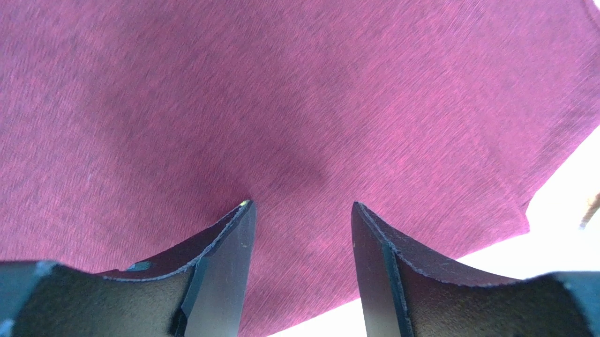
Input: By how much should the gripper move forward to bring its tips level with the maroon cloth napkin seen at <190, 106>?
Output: 2.0cm
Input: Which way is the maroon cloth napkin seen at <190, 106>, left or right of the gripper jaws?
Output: left
